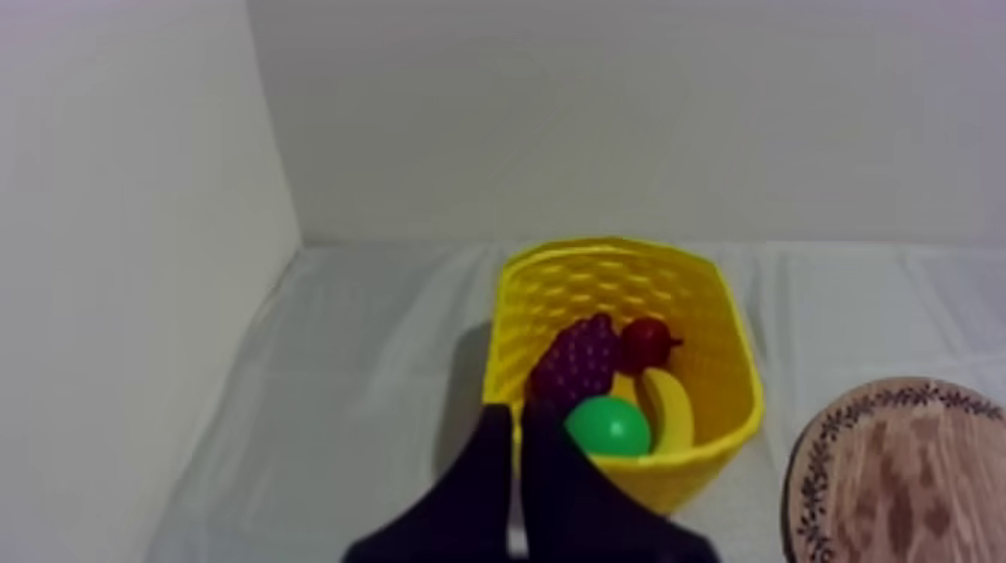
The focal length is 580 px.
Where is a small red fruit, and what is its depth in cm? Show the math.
Pixel: (647, 340)
Endpoints: (651, 318), (651, 366)
Size in the image = 366 - 318 = 48 px
Real size ≈ 4.3 cm
Distance from the camera = focal length * real size / size in the image = 580 * 4.3 / 48 = 52.0 cm
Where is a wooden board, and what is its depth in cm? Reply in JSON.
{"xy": [895, 475], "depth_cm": 38.4}
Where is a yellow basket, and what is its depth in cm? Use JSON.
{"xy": [574, 279], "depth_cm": 52.0}
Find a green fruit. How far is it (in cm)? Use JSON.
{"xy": [605, 422], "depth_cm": 40.2}
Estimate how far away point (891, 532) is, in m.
0.346
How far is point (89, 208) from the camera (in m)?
0.353
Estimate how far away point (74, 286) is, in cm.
34.0
